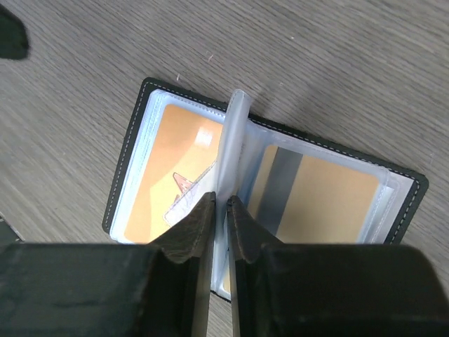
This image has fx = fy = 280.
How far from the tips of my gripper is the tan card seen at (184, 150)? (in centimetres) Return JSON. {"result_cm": 3.4}
